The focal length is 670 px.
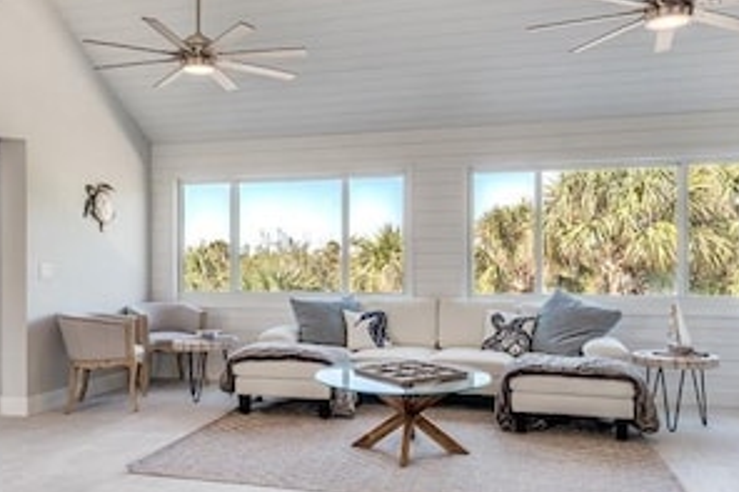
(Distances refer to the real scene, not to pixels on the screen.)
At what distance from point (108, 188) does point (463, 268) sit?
11.3 feet

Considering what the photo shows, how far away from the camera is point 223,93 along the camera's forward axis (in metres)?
6.28

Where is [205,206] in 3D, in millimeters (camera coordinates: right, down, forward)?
(-1786, -421, 7089)

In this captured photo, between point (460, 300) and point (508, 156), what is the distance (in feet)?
4.71

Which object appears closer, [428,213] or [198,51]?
[198,51]

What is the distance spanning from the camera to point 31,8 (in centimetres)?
520

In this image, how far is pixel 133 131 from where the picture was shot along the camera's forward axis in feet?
22.1

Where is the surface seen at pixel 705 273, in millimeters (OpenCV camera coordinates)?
(2907, 252, 6083)

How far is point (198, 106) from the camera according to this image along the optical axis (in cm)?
644

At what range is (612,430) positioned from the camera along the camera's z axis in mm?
4975

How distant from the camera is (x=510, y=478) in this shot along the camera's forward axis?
3.73m

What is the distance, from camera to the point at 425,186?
657 cm

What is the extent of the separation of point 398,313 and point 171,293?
2.48 metres

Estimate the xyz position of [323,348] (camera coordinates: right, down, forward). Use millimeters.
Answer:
(-411, 868, 5583)

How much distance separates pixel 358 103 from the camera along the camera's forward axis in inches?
249

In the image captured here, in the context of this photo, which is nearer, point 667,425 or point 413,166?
point 667,425

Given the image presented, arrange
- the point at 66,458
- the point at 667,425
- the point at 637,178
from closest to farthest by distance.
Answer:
the point at 66,458 → the point at 667,425 → the point at 637,178

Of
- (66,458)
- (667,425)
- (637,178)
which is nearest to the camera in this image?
(66,458)

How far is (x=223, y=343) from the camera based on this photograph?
6.05 m

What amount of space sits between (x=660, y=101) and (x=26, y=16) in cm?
530

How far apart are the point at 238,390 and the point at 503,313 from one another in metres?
2.41

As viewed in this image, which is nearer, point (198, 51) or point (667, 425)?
point (198, 51)

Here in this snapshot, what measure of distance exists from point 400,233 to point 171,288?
8.24ft
